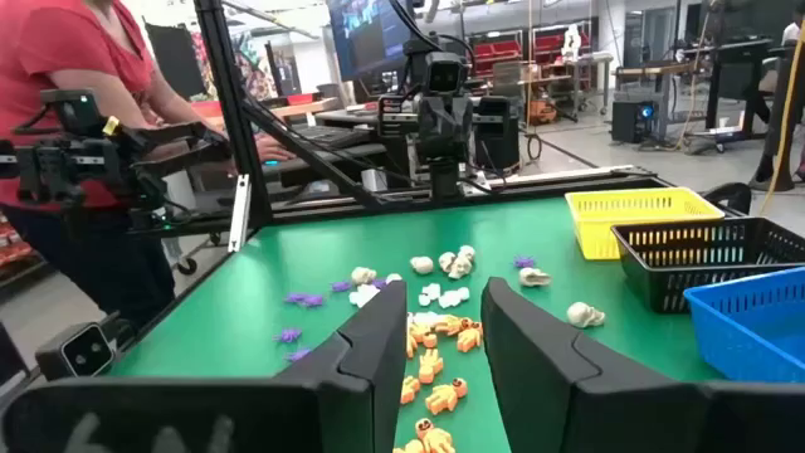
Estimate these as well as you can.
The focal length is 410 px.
Which way across the photo must the purple spider at (x=289, y=335) be dragged so that it reaches the blue bin at (x=747, y=310)? Answer right or left. right
Would the gripper's fingertips be short of the purple spider at (x=289, y=335) after a 0.2 metres push forward? Answer yes or no. yes
gripper needs to close in on the blue bin at (x=747, y=310) — up or down in the frame? down
